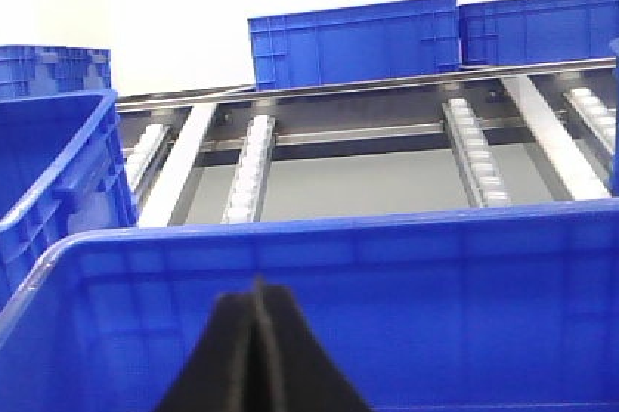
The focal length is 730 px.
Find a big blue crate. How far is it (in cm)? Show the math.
Location: (407, 37)
Edges: (252, 56), (456, 32)
Size in pixels = √((456 - 252)² + (56 - 32)²) = 205 px
Physical size ≈ 42.3 cm
Depth = focal length × physical size / size in pixels = 730 × 42.3 / 205 = 150.6 cm
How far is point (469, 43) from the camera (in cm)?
180.8
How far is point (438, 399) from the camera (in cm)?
53.3
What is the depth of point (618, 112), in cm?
73.5
